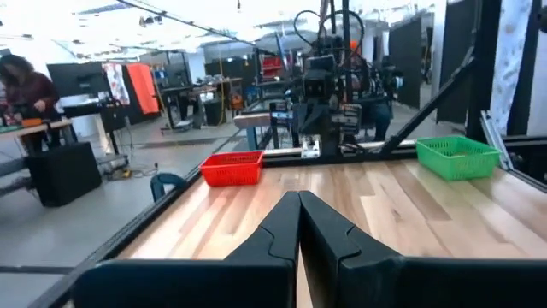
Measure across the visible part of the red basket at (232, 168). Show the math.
Real size ≈ 14.4 cm
Edges: (201, 170), (261, 167)
Size in the image = √((261 − 201)² + (170 − 167)²) = 60 px
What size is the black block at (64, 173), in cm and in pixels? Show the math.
Real size ≈ 60.3 cm
Edges: (56, 148), (73, 200)
Size in the image = √((73 − 56)² + (200 − 148)²) = 55 px
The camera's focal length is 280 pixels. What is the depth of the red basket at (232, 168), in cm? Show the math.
Distance = focal length × real size ÷ size in the image = 280 × 14.4 ÷ 60 = 67.2 cm
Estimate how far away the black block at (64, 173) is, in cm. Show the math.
Distance = focal length × real size ÷ size in the image = 280 × 60.3 ÷ 55 = 307.0 cm
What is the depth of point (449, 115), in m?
3.782
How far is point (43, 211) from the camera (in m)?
2.881
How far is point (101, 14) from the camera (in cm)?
426.1
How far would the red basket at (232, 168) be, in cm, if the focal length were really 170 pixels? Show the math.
Distance = focal length × real size ÷ size in the image = 170 × 14.4 ÷ 60 = 40.8 cm
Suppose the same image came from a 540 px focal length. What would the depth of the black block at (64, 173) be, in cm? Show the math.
Distance = focal length × real size ÷ size in the image = 540 × 60.3 ÷ 55 = 592.0 cm
